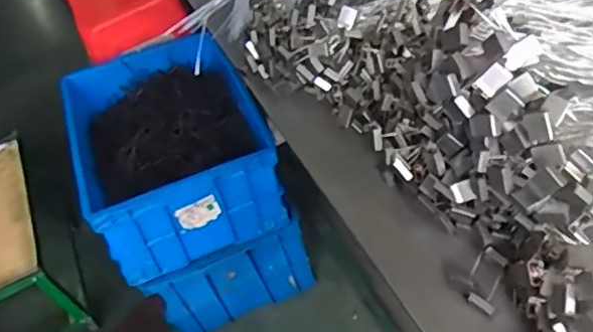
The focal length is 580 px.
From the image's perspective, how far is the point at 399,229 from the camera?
0.844m

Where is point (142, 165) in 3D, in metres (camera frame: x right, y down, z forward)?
(-0.377, -0.001, 1.436)

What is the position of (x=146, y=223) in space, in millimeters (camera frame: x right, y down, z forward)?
(-318, 123, 1246)

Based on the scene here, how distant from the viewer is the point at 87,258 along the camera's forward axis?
2049 mm

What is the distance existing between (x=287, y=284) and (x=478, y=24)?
104.2 centimetres

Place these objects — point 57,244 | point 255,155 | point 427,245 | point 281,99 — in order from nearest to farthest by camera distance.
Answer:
point 427,245 → point 281,99 → point 255,155 → point 57,244

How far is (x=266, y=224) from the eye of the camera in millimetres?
1399

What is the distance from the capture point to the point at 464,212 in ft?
2.603

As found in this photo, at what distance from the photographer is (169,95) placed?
4.914 feet

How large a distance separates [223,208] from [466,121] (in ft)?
2.434

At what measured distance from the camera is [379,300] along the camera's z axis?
164.9cm

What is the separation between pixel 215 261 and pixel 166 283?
0.130 metres

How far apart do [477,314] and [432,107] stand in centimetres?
26.6

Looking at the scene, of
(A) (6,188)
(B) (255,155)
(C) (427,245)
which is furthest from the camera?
(A) (6,188)

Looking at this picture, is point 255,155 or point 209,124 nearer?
point 255,155

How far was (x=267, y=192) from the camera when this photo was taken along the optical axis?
1.339m

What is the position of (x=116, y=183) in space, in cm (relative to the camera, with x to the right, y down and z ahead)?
(-40.9, 4.0, 133.2)

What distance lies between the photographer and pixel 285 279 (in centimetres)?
159.3

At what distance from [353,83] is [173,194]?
1.567ft

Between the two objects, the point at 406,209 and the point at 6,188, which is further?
the point at 6,188

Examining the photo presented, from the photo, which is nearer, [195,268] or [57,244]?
[195,268]

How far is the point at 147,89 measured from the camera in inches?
61.85

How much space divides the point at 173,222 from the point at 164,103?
35.7 cm
